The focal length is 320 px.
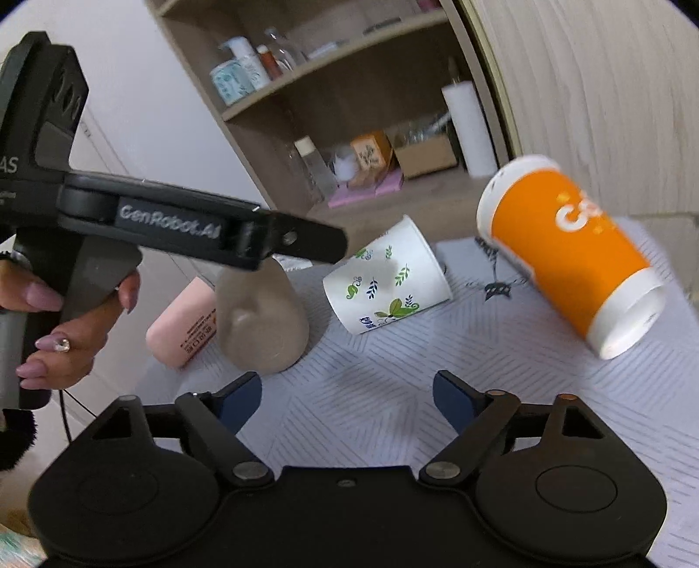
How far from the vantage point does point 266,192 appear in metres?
0.651

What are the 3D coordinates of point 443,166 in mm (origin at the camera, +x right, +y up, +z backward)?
(197, 274, -591)

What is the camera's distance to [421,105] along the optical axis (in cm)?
65.2

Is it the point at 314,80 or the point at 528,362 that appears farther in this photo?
the point at 314,80

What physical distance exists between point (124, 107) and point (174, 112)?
0.969 ft

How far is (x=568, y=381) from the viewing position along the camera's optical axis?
0.153m

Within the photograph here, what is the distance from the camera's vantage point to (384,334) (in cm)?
25.0

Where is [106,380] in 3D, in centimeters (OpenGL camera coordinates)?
(-93.1, -30.2, -99.8)

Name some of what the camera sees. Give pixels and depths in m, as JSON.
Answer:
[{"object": "pink bottle", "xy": [184, 328], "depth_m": 0.326}]

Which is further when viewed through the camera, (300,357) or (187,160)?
(187,160)

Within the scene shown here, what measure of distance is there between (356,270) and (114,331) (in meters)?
1.250

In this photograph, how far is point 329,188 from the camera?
77.0 centimetres

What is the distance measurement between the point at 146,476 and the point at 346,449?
0.159 meters

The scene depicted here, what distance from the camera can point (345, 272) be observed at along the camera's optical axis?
9.19 inches

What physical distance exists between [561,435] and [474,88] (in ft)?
1.857

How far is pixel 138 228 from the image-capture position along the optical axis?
3.09 inches

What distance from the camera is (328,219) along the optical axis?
676mm

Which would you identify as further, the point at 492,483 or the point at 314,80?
the point at 314,80
